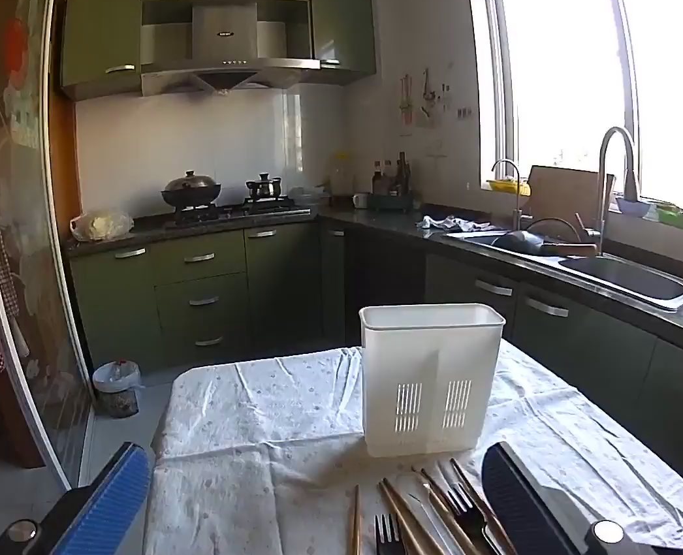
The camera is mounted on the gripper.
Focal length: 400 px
[request] What's the camera depth reading for pixel (330, 437)? Tell me briefly.
[reply] I'd estimate 0.45 meters.
[request] What's the camera depth reading for pixel (40, 462)? Tell me briefly.
[reply] I'd estimate 1.18 meters.
[request] What's the camera depth reading for pixel (345, 213)? Tell me briefly.
[reply] I'd estimate 2.09 meters.
[request] What's the camera depth reading for pixel (232, 157)? Tell me briefly.
[reply] I'd estimate 2.34 meters.
[request] What's the camera depth reading for pixel (207, 104)? Tell me briefly.
[reply] I'd estimate 2.19 meters.
